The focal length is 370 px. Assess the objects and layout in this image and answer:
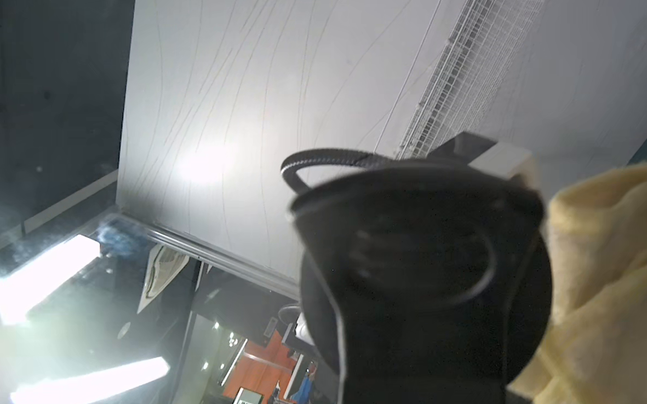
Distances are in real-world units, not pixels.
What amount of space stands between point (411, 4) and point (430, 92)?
0.141 meters

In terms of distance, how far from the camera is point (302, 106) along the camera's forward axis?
73.7 cm

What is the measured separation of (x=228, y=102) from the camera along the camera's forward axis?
778mm

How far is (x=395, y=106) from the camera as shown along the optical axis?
684 mm

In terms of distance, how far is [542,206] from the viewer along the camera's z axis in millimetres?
57

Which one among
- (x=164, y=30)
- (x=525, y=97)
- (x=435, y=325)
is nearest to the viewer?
(x=435, y=325)

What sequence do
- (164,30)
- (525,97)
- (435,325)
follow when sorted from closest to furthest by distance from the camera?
1. (435,325)
2. (525,97)
3. (164,30)

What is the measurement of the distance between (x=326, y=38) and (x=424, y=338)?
676mm

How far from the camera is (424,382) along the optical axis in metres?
0.066

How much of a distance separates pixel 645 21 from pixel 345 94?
0.529m

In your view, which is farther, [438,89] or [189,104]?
[189,104]

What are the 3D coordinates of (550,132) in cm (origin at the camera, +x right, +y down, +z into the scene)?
(43.2, -12.4, 62.7)

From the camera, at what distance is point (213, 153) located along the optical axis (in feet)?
2.738

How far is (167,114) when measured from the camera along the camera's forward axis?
2.726 ft

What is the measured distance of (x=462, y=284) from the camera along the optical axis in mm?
63

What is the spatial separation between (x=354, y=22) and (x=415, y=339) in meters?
0.665

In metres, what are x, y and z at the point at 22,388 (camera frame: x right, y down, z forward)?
(-0.074, 0.045, 0.114)

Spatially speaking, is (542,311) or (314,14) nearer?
(542,311)

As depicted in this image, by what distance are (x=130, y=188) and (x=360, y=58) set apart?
595 millimetres

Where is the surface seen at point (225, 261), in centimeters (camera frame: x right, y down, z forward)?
(-21.7, 13.5, 95.6)

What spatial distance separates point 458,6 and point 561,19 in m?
0.178

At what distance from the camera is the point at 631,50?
0.535 meters
